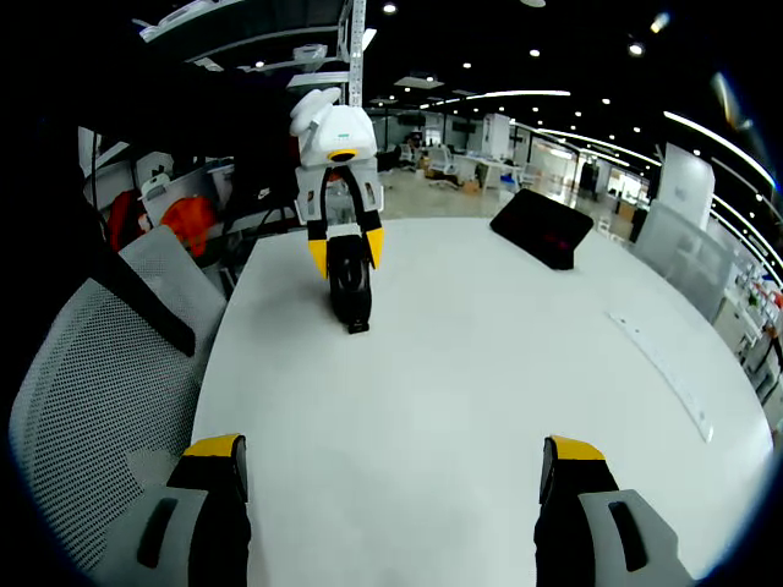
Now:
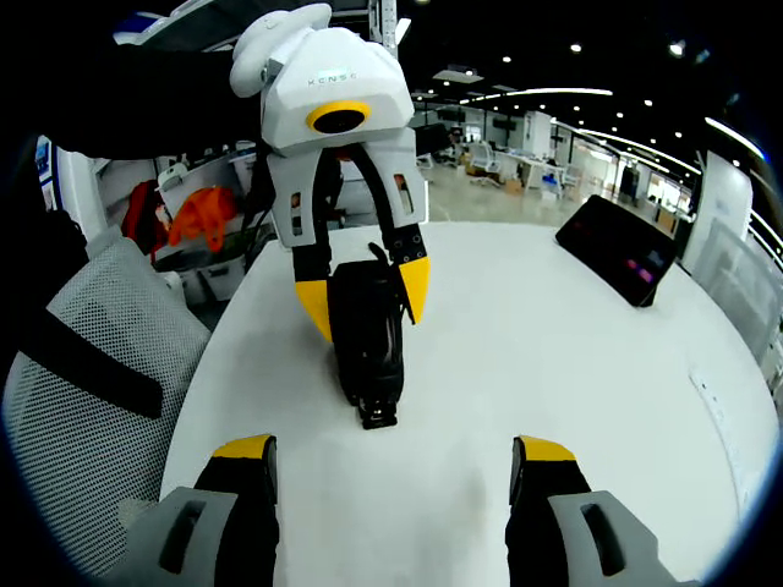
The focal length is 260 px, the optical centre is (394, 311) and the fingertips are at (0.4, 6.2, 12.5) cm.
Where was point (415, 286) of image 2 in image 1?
[375, 244]
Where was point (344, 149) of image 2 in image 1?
[338, 168]
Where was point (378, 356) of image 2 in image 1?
[356, 280]
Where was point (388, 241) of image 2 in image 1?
[360, 220]
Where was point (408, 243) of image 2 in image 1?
[371, 220]
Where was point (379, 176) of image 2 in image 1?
[357, 183]
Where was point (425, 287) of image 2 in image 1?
[381, 245]
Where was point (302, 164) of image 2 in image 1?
[315, 174]
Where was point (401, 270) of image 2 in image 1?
[368, 235]
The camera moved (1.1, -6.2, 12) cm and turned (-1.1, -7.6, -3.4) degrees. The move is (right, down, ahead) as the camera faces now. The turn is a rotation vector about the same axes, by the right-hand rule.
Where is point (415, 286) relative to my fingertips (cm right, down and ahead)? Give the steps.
In image 1: (375, 244)
Lens distortion: too large to triangulate
Depth by eye ≈ 17.0 cm
Right of the camera = (x - centre x) · depth / focal length = (415 - 394) · 17.0 / 260 = 1.4 cm
Down from the camera = (y - centre y) · depth / focal length = (286 - 311) · 17.0 / 260 = -1.6 cm
Offset = (right, down, depth) - fingertips = (1.4, -1.6, 17.0) - (0.4, 6.2, 12.5) = (1.0, -7.8, 4.5) cm
Is that point where the fingertips would close? no
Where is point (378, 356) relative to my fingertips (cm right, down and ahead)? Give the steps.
In image 1: (356, 280)
Lens distortion: small
Corrected for the turn = (356, 280) rotated by (1.1, 7.6, 3.4) degrees = (393, 274)
Disparity in y = 274 - 356 = -82 px
Pixels from centre = 274 - 311 = -37 px
Depth = (focal length · move down - pixels from centre · move ahead) / disparity = (260 · (-6.2) - (-37) · 12) / (-82) = (-1612 - (-444)) / (-82) = -1168 / (-82) = 14.2 cm
Right of the camera = (x - centre x) · depth / focal length = (378 - 394) · 14.2 / 260 = -0.9 cm
Down from the camera = (y - centre y) · depth / focal length = (356 - 311) · 14.2 / 260 = 2.5 cm
Offset = (right, down, depth) - fingertips = (-0.9, 2.5, 14.2) - (0.4, 6.2, 12.5) = (-1.3, -3.7, 1.7) cm
Is that point where the fingertips would close? no
